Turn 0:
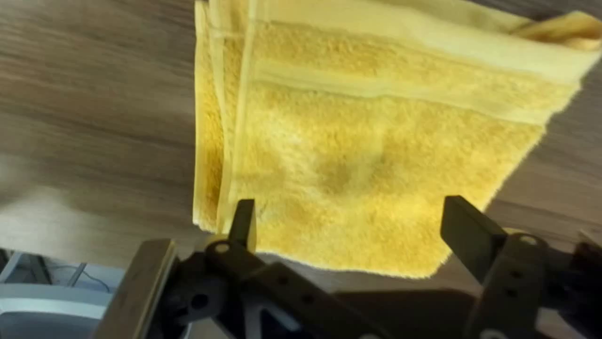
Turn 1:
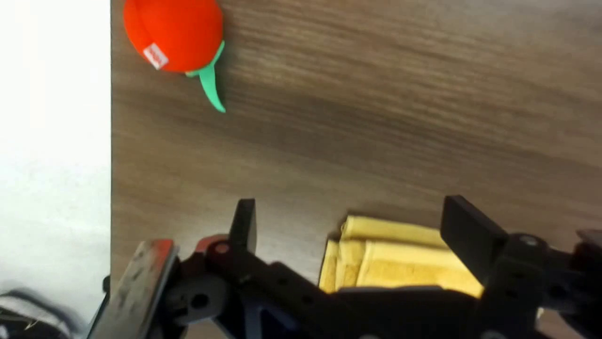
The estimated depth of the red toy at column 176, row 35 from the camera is 0.178 meters.
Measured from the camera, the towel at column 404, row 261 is 0.271 meters away.
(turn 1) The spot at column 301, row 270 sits 0.291 meters from the camera.
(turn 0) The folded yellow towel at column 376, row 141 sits 0.179 meters from the camera.
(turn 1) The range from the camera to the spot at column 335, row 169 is 0.250 meters.
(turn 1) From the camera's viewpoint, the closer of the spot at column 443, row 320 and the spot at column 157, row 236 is the spot at column 443, row 320.
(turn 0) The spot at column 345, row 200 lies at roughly 0.201 meters from the camera.
